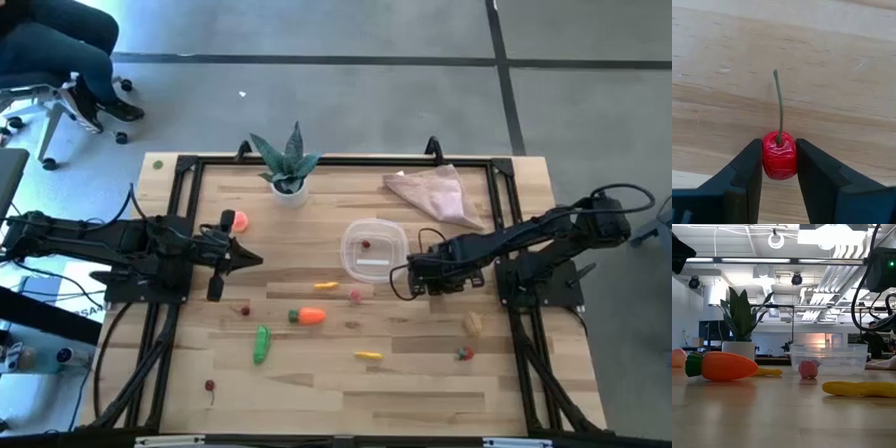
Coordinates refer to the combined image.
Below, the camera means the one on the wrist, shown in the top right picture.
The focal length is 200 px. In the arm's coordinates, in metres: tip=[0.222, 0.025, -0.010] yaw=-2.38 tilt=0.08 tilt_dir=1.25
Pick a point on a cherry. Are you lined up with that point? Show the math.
Cherry: pixel (778, 156)
Where the gripper would land: (780, 147)
Gap right in the image ≈ -0.001 m
Gap up in the image ≈ 0.002 m
Image right, in the arm's axes = (cos(yaw), sin(yaw)) = (cos(-2.38), sin(-2.38)) = (-0.724, -0.690)
Image up, in the arm's axes = (-sin(yaw), cos(yaw)) = (0.690, -0.724)
Move = gap right · image right + gap up · image up = -0.001 · (-0.724, -0.690) + 0.002 · (0.690, -0.724) = (0.002, -0.001) m
New position = tip + move = (0.222, 0.025) + (0.002, -0.001) = (0.224, 0.024) m
Length of the move = √(0.002² + (-0.001)²) = 0.002 m
Lined up (within 0.02 m)? 0.002 < 0.02, so yes
